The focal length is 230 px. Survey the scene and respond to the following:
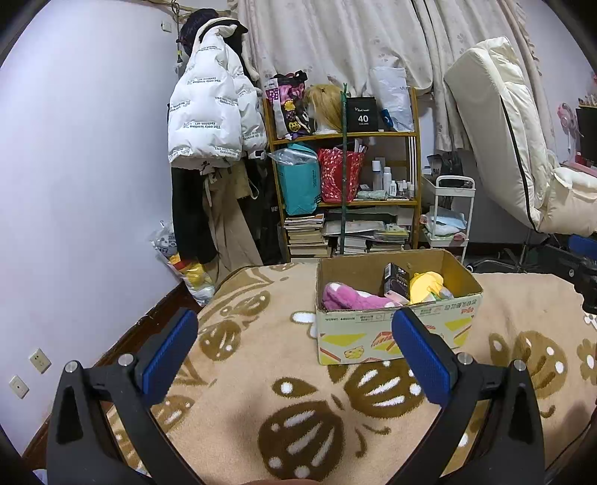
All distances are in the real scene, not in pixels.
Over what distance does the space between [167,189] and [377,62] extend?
4.222 ft

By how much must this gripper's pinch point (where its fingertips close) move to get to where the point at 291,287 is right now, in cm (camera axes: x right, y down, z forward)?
(-0.7, 6.5, 38.3)

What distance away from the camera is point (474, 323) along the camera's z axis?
31.2 cm

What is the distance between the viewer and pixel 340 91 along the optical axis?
34.60 inches

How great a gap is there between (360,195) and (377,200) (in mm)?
87

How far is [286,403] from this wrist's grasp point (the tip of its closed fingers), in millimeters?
220

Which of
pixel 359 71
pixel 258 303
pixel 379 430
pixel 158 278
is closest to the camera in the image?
pixel 379 430

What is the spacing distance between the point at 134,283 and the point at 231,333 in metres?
0.864

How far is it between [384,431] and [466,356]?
24.1 centimetres

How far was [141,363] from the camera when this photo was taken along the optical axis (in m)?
0.059

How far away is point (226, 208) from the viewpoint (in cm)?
107.5

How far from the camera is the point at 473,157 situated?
945 millimetres

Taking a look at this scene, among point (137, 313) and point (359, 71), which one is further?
point (137, 313)

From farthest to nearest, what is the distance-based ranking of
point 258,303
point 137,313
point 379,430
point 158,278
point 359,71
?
point 158,278
point 137,313
point 359,71
point 258,303
point 379,430

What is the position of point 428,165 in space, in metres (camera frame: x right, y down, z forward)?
(0.704, -0.414, 1.021)

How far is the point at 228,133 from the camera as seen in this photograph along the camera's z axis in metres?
0.736

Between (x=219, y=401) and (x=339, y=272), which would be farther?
(x=339, y=272)

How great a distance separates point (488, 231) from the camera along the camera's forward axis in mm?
1122

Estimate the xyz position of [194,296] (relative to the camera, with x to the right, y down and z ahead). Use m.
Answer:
(-0.556, 0.294, 1.170)

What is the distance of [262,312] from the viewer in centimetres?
44.3

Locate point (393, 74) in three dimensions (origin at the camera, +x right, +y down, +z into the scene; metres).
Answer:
(0.451, -0.773, 0.772)

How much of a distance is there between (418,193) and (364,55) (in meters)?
0.763

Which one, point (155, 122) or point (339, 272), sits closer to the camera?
point (339, 272)

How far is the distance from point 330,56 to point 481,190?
1.176 m

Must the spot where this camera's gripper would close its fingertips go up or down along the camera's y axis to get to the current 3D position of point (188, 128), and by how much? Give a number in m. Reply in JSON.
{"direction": "up", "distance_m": 0.432}

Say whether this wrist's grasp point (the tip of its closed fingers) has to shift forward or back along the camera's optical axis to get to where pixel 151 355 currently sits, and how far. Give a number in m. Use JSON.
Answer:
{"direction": "back", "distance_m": 0.067}

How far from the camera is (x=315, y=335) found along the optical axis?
0.368 meters
